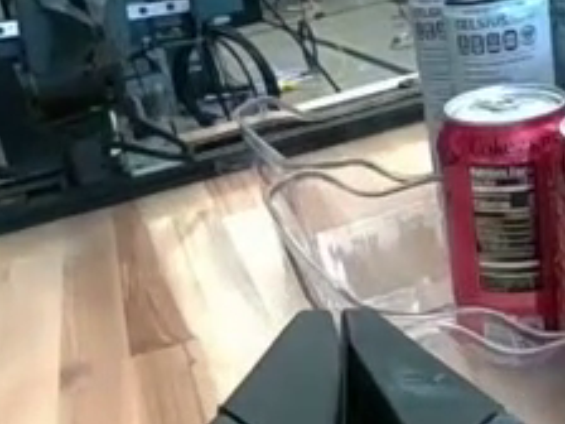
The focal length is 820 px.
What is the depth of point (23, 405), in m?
0.467
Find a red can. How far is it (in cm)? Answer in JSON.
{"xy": [503, 117], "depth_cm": 35.8}
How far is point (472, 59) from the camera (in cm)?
44.7
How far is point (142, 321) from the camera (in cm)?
52.9
